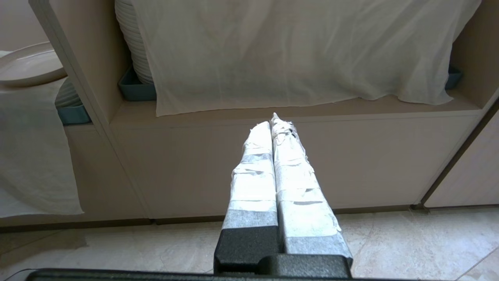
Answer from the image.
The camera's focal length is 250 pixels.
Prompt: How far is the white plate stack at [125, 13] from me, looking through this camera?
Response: 480 mm

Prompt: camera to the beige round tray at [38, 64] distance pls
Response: 561 mm

